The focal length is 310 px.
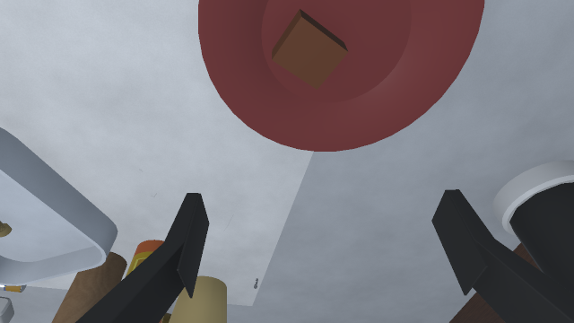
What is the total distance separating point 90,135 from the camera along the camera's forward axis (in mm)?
250

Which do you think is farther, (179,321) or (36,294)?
(36,294)

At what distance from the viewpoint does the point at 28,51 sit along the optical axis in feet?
0.675

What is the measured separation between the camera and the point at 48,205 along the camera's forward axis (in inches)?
10.23

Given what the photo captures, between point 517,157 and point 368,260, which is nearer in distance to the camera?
point 517,157

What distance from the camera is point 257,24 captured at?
0.634ft

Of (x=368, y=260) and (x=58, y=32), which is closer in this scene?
(x=58, y=32)

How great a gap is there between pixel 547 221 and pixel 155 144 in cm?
33.3

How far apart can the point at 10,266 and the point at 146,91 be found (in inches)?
11.54

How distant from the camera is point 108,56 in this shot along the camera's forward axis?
20.9 cm

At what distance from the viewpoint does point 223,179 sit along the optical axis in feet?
0.938

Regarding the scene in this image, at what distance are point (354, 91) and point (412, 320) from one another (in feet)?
1.432

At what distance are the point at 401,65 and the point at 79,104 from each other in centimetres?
23.3

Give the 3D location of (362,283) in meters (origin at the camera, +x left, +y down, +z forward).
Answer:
(-0.101, 0.164, 0.420)

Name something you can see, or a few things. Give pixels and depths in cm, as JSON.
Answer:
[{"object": "block", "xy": [308, 50], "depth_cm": 18.9}, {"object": "plate", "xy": [362, 88], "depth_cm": 22.5}, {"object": "cylinder", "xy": [91, 288], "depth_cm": 31.9}]

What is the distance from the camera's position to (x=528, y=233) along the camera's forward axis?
0.278m

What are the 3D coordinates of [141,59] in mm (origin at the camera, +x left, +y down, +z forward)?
(98, -69, 211)

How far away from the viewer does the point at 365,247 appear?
364 millimetres
